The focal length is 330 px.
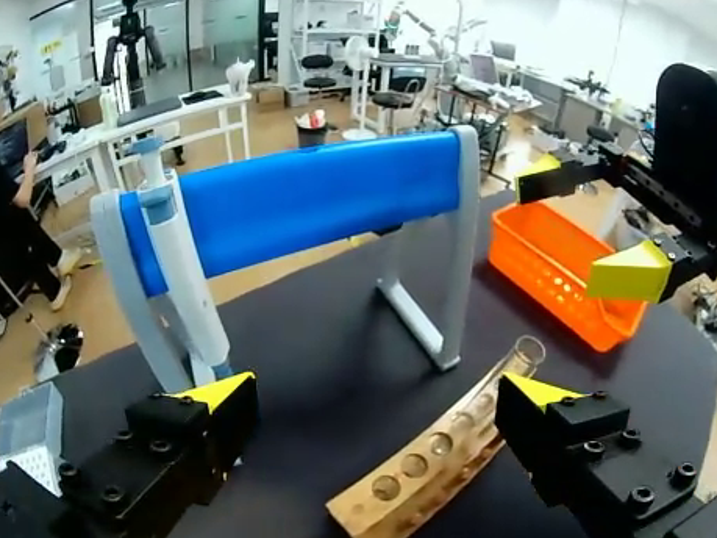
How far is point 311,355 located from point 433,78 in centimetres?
372.0

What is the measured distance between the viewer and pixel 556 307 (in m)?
0.445

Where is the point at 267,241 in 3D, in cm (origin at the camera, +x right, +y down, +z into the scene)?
(-6.0, -1.8, 21.2)

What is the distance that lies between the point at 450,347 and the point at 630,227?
7.517ft

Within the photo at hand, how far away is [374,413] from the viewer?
34.6cm

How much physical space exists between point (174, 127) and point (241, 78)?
162.0 centimetres

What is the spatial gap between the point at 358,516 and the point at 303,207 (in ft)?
0.746

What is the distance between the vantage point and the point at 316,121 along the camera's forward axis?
240.5 cm

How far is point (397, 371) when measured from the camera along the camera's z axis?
1.270 ft

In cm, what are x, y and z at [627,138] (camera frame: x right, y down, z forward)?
(295.9, -142.6, 255.8)

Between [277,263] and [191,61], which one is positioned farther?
[191,61]

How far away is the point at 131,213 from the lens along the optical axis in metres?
0.163

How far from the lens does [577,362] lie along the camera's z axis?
391mm

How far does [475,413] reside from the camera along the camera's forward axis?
261 mm

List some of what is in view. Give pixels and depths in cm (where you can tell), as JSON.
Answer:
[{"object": "tube", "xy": [527, 352]}, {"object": "blue stand", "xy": [313, 202], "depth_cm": 21.6}, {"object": "pipette", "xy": [174, 265], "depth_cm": 15.9}]

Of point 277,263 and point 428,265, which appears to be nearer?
point 428,265

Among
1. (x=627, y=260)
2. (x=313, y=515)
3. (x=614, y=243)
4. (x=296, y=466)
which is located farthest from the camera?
(x=614, y=243)

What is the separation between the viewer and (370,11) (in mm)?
3794
